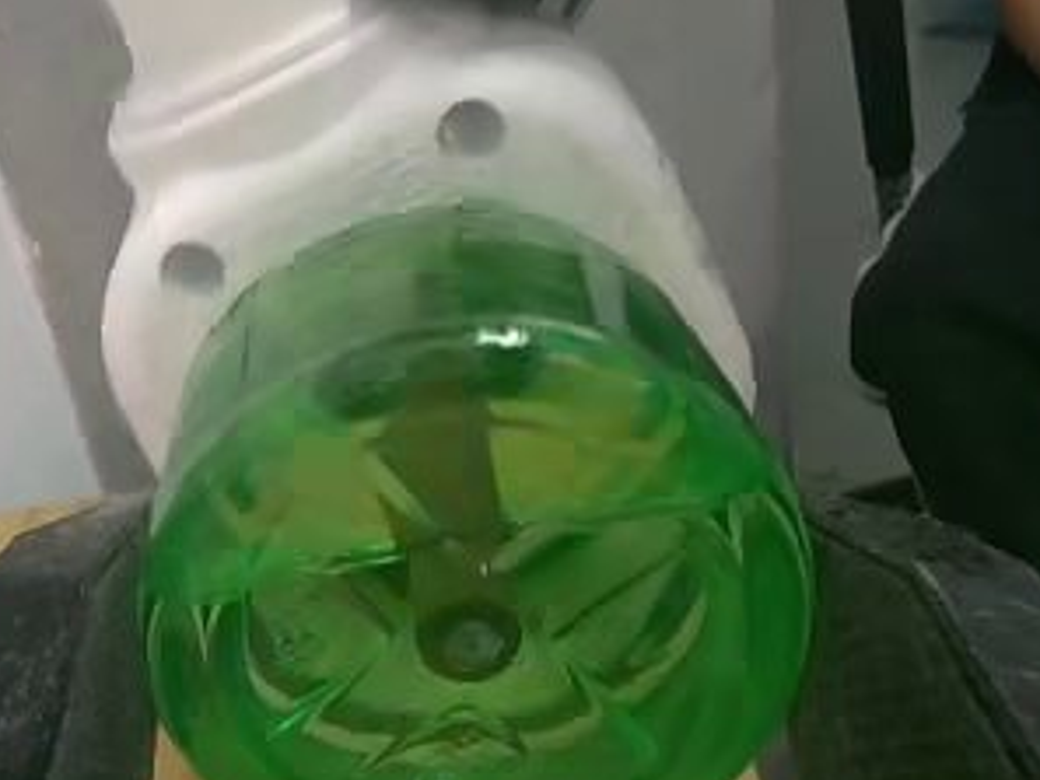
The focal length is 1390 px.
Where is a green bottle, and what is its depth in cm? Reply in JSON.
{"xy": [477, 596], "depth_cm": 9.0}
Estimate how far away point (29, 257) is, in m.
0.762
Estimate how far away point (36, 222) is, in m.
0.750
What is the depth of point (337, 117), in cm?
11.4
